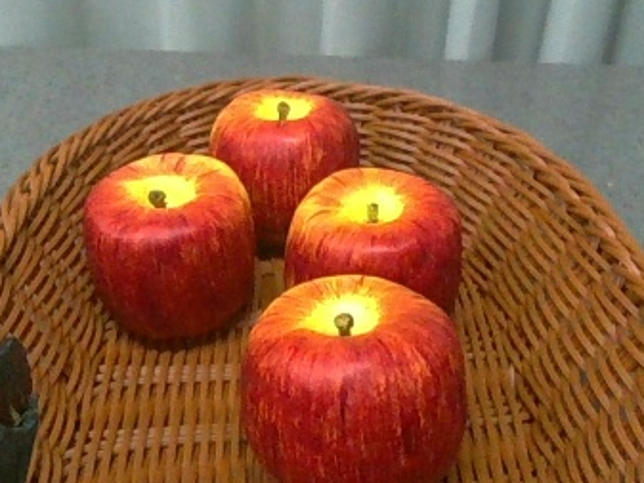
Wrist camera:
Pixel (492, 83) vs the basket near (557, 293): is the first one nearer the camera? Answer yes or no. No.
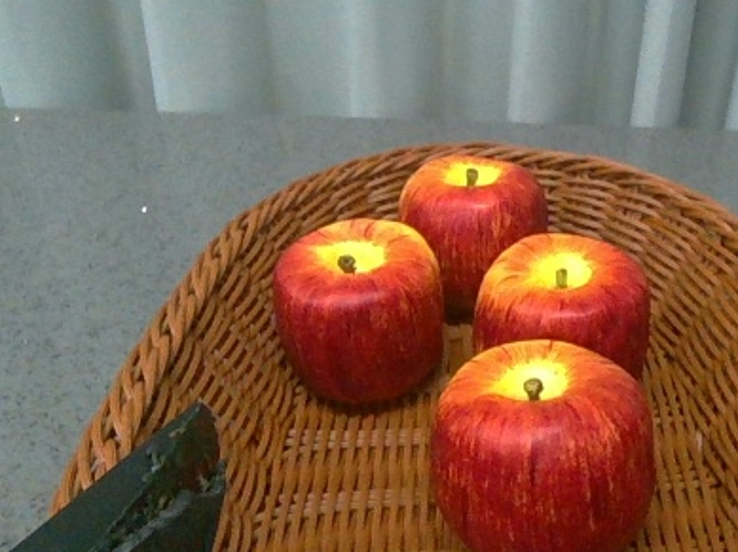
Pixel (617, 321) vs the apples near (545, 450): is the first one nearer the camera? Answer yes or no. No.
